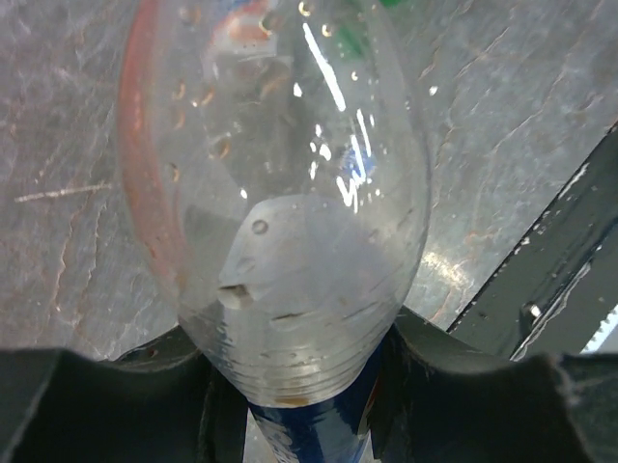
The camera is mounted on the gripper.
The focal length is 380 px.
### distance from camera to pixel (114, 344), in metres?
0.294m

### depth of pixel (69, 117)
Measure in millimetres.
283mm

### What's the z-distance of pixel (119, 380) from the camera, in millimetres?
42mm

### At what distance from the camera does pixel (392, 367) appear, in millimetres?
90mm

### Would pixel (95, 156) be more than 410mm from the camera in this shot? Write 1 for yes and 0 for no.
0

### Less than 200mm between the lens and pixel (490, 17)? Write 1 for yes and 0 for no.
0

